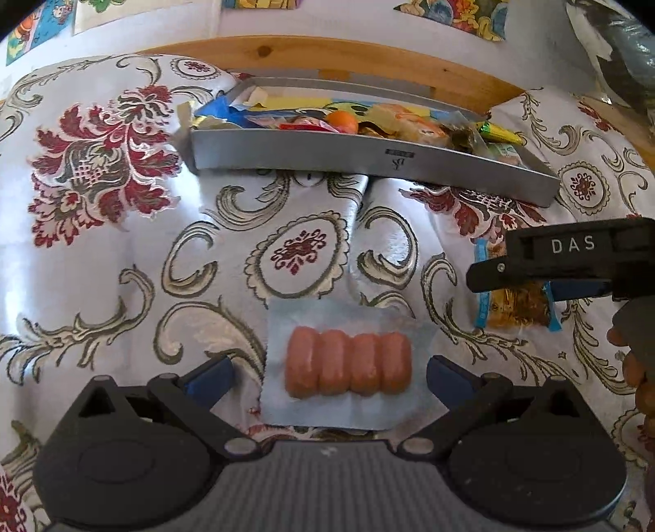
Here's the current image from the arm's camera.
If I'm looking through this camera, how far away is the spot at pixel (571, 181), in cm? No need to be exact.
28 cm
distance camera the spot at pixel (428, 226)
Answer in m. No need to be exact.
0.21 m
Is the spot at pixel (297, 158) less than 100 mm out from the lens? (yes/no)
No
